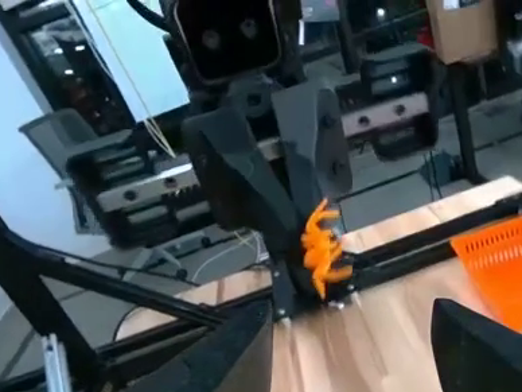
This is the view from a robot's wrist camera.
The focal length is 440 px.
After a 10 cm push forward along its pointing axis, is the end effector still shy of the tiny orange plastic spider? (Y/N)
N
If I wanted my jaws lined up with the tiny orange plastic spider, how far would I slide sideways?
0.9 cm left
